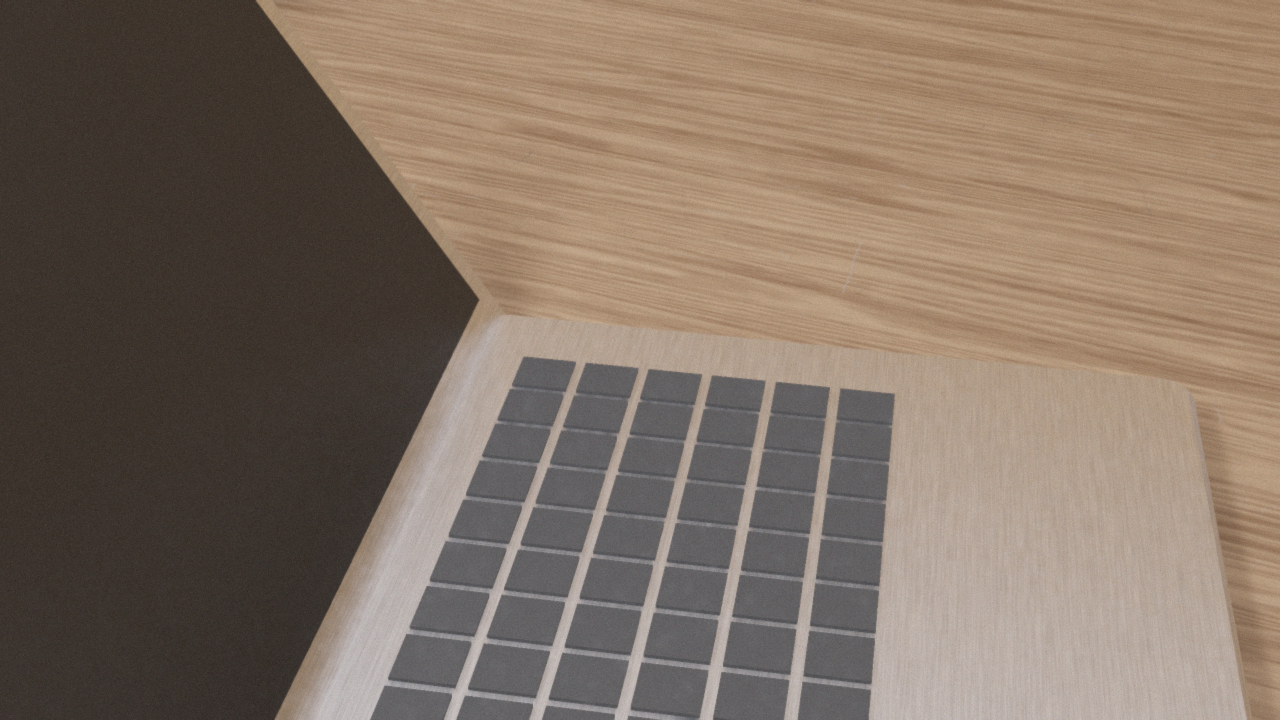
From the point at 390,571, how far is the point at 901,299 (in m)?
0.227

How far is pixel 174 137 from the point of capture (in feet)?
1.545

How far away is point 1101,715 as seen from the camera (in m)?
0.428

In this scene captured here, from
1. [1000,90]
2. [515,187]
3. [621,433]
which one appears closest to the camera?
[621,433]

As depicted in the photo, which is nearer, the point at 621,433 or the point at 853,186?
the point at 621,433

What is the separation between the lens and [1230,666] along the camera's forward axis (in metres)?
0.444

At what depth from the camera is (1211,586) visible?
1.545ft

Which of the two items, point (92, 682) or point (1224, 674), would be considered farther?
point (1224, 674)

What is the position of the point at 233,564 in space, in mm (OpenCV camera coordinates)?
(-91, 46, 419)

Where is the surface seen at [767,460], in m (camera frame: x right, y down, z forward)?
(0.035, 0.028, 0.514)

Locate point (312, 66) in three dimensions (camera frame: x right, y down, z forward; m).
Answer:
(-0.096, -0.086, 0.548)

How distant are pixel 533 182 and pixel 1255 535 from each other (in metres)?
0.300

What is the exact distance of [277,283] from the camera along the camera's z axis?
19.00 inches

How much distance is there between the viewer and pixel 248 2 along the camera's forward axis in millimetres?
531

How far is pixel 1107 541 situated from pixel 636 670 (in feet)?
0.441

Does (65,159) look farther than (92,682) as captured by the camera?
Yes

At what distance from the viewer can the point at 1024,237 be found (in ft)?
2.178

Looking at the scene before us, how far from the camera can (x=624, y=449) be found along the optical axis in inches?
20.36

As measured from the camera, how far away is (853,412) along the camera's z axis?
536 millimetres

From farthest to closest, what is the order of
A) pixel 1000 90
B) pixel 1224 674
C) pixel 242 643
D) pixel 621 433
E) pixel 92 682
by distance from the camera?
pixel 1000 90 → pixel 621 433 → pixel 1224 674 → pixel 242 643 → pixel 92 682

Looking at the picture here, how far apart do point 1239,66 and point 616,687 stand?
50.6 cm

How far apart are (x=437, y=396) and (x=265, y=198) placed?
76mm

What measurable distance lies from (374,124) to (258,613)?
0.352 m
